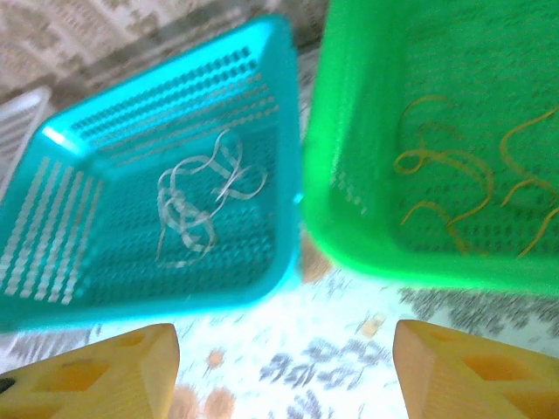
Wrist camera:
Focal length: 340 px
Question: Estimate the distance from the camera to pixel (356, 211). I need it in cm.
Answer: Somewhere near 25.0cm.

Question: Range to pixel (17, 180) (cm)?
Answer: I'd estimate 38.6cm.

Question: What distance is there between pixel (17, 180) and pixel (191, 229) (cm)?
Answer: My estimate is 21.2cm.

Question: what is distance between pixel (245, 113) and pixel (379, 73)
I need it in cm.
Answer: Around 14.9cm, point to point.

